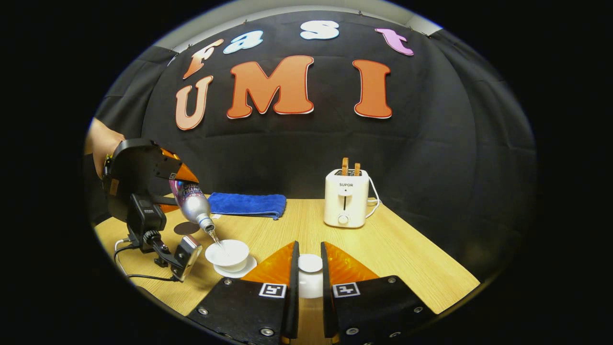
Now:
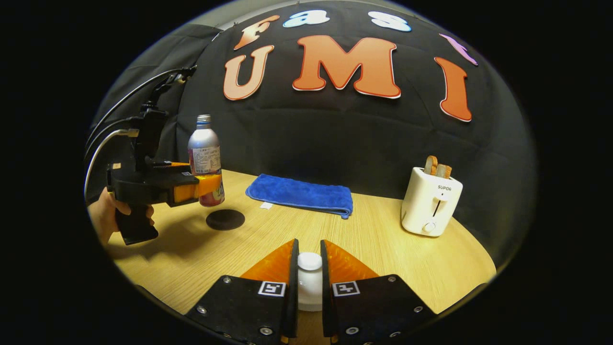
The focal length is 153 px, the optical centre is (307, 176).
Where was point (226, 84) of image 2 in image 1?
[178, 115]
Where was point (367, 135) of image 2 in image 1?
[289, 149]
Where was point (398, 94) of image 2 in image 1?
[311, 108]
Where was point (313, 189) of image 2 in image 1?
[253, 200]
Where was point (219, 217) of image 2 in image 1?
[181, 228]
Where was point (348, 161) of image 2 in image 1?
[278, 173]
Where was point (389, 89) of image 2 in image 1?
[303, 106]
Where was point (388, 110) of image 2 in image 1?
[305, 124]
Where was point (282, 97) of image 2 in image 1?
[221, 125]
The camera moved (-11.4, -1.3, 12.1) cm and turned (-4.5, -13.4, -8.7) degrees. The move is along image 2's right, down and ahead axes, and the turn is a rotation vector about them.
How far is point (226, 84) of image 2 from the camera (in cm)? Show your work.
Same point in image 1: (178, 115)
Lens distortion: too large to triangulate
Depth by eye ≈ 56.8 cm
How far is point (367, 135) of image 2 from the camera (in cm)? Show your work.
Same point in image 1: (289, 149)
Lens distortion: too large to triangulate
Depth by eye ≈ 48.4 cm
